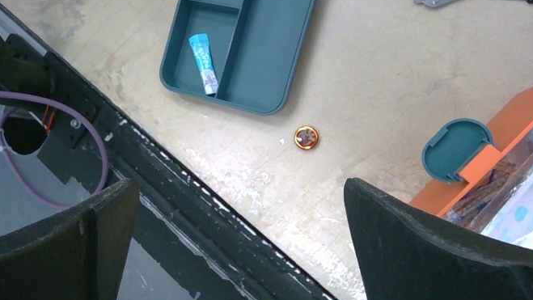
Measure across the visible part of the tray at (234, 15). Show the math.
True span ≈ 15.2 cm
Endpoints: (179, 0), (304, 35)
Apparent span = √((304 − 179)² + (35 − 0)²) = 130 px
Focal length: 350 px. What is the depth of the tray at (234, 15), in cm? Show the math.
Distance = focal length × true span / apparent span = 350 × 15.2 / 130 = 40.9 cm
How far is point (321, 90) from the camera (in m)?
0.382
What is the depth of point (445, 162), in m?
0.249
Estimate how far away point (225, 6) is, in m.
0.395
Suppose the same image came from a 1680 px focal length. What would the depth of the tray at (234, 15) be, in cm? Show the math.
Distance = focal length × true span / apparent span = 1680 × 15.2 / 130 = 196.4 cm
